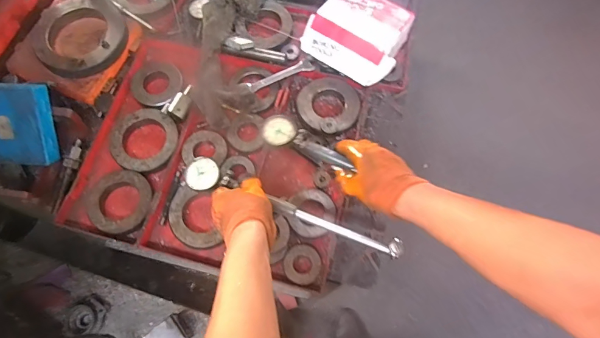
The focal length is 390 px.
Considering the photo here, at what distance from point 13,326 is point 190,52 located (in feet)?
2.673

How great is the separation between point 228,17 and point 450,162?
1.207m

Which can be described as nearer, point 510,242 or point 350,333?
point 510,242

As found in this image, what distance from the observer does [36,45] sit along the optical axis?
0.705 meters

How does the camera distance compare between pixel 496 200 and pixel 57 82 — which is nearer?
pixel 57 82

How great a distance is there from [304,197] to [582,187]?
1.501 metres

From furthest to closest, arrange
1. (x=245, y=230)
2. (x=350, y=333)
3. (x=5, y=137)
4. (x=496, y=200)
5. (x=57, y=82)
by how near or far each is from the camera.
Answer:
(x=496, y=200)
(x=350, y=333)
(x=57, y=82)
(x=5, y=137)
(x=245, y=230)

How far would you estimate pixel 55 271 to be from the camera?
3.724 ft

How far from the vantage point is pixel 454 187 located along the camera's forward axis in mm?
1618

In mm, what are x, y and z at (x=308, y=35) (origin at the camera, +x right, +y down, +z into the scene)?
(14, -245, 713)

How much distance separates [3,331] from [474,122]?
1.802 metres

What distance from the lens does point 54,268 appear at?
115.0 centimetres

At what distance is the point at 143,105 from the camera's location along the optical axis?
71.5 cm

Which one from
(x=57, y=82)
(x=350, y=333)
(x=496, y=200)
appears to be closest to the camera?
(x=57, y=82)

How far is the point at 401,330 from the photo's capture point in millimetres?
1363

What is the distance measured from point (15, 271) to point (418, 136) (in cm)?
150.5

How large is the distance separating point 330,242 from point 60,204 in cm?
45.8

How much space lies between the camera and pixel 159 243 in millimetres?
630

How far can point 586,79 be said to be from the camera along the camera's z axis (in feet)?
6.077

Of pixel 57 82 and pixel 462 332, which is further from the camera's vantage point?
pixel 462 332

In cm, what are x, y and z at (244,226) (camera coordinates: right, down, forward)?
(-6.7, 6.9, 46.2)

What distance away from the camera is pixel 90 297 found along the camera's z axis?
3.639ft

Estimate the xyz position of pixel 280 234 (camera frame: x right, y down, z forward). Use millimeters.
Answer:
(-32, 105, 621)
